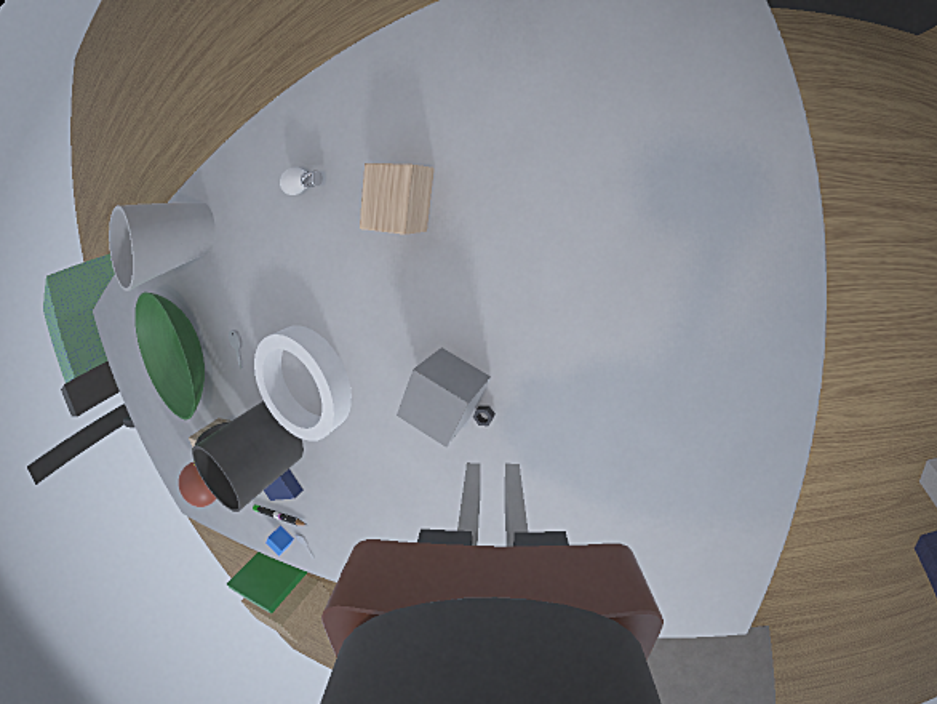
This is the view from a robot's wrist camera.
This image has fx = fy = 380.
Is point column 186, row 415 found on the right side of the jaws from the camera's view? Return a boolean.
Answer:
False
Is the bulb found on the right side of the jaws from the camera's view? Return a boolean.
Answer:
False
Is the block at column 395, row 197 found on the right side of the jaws from the camera's view? Return a boolean.
Answer:
False
Is the mug at column 245, row 456 found on the right side of the jaws from the camera's view? Return a boolean.
Answer:
False
Is point column 443, row 458 found on the right side of the jaws from the camera's view? Return a boolean.
Answer:
False
